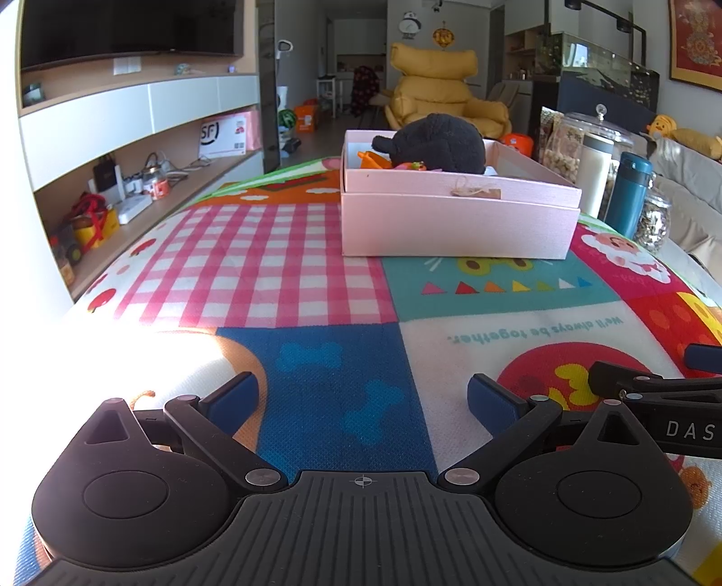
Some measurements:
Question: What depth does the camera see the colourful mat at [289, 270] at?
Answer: 238 millimeters

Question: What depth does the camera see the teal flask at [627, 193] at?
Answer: 411 millimeters

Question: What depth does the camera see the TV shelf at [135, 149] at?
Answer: 1178 millimeters

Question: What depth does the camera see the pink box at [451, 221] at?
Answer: 238 millimeters

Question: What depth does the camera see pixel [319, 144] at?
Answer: 3112 millimeters

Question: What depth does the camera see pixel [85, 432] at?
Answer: 62 millimeters

